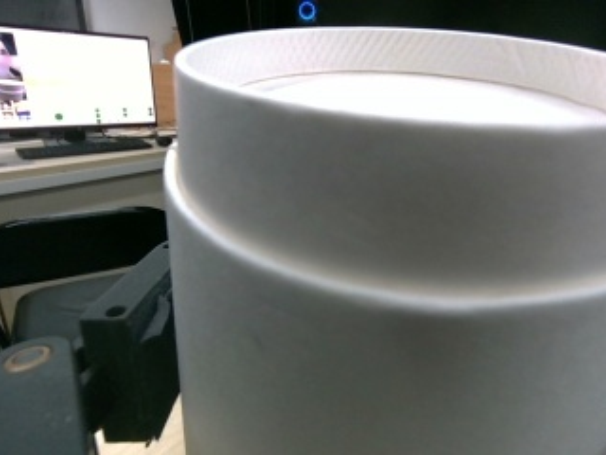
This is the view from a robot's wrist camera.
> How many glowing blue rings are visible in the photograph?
One
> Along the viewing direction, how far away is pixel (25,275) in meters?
approximately 0.91 metres
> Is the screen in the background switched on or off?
Switched on
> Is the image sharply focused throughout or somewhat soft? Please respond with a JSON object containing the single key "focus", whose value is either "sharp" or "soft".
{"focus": "soft"}
